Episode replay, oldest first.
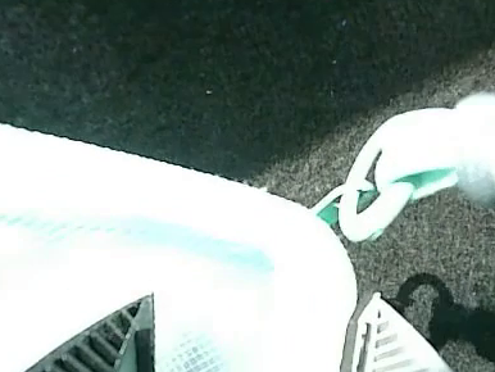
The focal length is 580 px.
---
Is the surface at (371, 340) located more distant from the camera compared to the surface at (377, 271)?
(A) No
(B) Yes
A
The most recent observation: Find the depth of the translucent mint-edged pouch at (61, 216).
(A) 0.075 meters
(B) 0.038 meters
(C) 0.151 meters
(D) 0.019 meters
C
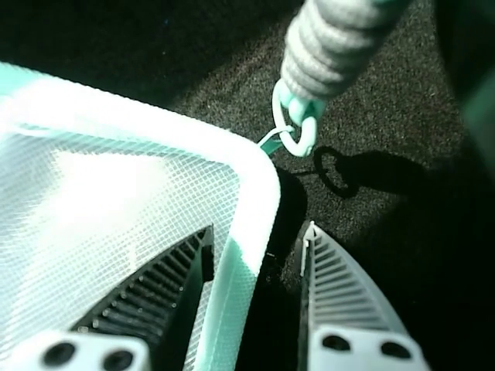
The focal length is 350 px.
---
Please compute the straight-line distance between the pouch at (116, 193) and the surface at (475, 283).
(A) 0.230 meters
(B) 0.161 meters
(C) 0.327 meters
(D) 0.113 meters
B
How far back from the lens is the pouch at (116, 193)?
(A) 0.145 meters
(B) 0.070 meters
A
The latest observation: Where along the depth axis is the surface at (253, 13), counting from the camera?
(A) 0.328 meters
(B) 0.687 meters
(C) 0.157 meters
C
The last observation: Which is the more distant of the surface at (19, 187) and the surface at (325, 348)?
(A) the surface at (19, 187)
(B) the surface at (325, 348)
A
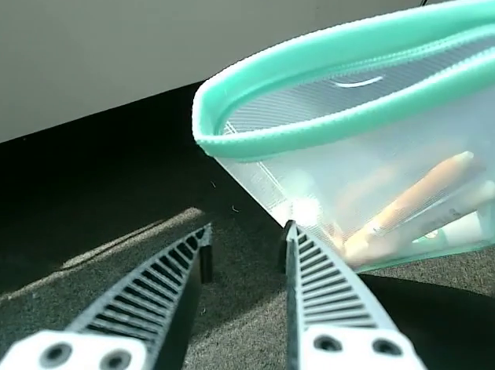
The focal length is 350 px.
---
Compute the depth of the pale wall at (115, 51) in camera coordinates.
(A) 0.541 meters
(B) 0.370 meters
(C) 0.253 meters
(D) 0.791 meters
B
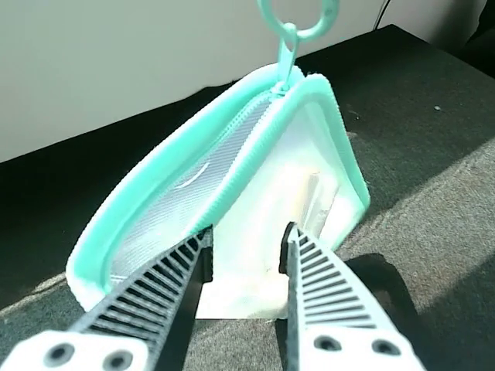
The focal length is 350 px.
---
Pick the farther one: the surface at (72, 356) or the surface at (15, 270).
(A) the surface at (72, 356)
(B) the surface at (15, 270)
B
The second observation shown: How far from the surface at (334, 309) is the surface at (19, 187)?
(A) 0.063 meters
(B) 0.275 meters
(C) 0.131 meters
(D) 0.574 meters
C
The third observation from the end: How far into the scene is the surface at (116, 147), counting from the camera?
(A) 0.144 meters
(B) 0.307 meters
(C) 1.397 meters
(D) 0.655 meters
A
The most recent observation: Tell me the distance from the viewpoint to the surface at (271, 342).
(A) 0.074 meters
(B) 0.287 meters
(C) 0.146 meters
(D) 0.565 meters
B
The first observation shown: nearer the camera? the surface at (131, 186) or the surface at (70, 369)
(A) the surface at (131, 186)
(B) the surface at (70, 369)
B
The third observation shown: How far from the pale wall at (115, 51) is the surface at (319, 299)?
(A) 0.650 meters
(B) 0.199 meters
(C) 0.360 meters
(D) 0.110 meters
C
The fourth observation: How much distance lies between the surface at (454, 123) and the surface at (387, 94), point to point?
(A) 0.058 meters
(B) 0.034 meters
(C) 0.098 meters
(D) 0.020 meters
C
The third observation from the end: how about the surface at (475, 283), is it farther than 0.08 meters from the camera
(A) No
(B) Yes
B
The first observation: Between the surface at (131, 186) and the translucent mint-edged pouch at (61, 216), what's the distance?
0.020 meters
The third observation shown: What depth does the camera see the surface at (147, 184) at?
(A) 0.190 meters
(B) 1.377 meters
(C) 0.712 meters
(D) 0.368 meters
D
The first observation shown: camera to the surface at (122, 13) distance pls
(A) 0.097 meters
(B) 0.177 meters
B
